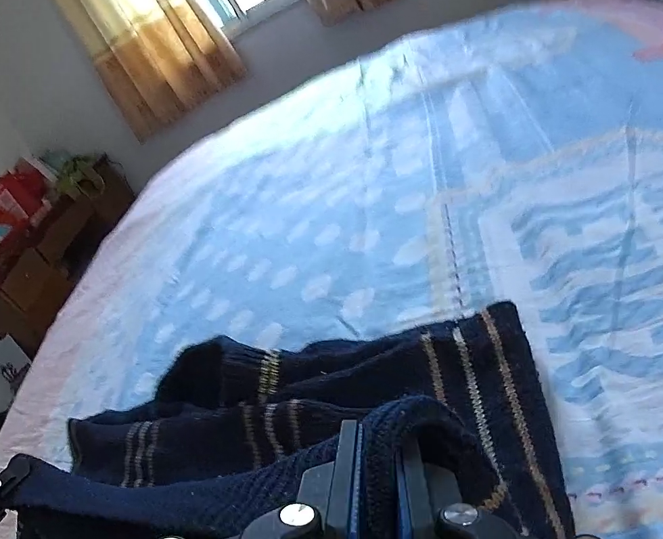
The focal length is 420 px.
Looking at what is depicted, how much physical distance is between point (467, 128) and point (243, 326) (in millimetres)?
331

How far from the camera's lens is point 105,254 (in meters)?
0.97

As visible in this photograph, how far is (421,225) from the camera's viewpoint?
362 mm

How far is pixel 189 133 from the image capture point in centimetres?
208.9

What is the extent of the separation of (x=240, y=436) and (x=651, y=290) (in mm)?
278

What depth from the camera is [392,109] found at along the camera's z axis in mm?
616

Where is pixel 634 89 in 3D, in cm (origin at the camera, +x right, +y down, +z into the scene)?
(33.8, -22.6, 35.6)

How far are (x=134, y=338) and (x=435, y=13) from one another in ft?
5.77

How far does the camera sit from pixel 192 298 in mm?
493

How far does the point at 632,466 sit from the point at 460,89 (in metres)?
0.55

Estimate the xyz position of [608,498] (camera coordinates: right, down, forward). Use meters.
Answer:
(0.125, 0.101, 0.137)

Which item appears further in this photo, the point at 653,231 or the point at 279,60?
the point at 279,60

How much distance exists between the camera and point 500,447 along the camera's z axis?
168mm

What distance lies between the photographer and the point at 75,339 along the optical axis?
0.66 meters

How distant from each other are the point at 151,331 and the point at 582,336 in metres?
0.47

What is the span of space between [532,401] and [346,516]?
0.14m

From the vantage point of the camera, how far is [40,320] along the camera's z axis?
5.113 feet

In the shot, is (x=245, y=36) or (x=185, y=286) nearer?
(x=185, y=286)

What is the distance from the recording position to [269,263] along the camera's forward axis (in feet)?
1.48

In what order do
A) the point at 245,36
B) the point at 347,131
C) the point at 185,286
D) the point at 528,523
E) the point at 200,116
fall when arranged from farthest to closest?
1. the point at 200,116
2. the point at 245,36
3. the point at 347,131
4. the point at 185,286
5. the point at 528,523

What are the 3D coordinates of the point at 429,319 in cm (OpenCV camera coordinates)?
(6.7, 3.4, 28.0)

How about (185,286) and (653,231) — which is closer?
(653,231)

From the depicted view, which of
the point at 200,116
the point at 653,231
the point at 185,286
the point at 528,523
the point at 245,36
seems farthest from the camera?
the point at 200,116
